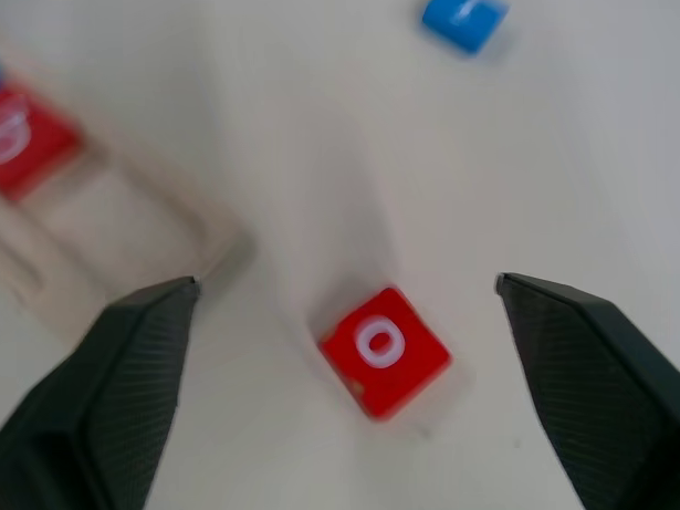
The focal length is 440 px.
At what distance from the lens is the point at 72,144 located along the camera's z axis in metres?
0.15

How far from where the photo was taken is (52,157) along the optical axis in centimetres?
14.9

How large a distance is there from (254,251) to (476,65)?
13.0 centimetres

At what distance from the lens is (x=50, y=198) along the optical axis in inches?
5.66

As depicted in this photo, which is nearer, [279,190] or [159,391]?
[159,391]

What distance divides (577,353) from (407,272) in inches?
3.16

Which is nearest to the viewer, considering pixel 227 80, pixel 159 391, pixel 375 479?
pixel 159 391

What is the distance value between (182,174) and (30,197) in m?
0.05

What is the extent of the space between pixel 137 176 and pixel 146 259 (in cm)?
3.2

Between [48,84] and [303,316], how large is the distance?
0.423ft

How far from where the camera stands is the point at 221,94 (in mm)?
170

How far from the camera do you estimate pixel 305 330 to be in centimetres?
13.9

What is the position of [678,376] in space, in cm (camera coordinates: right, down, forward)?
(4.8, 1.7, 6.3)

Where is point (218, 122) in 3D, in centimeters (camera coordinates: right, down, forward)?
(-4.6, -5.1, 16.5)

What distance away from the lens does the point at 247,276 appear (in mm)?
143

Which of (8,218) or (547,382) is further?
(8,218)

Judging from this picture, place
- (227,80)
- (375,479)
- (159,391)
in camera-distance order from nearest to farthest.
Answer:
1. (159,391)
2. (375,479)
3. (227,80)

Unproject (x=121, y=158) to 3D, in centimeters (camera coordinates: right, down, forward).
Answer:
(-7.8, -3.4, 15.2)

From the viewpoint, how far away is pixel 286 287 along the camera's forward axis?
144mm

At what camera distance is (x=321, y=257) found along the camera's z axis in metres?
0.15

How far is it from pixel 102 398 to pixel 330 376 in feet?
0.27

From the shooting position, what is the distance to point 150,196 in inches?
5.86

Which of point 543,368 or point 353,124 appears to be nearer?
point 543,368
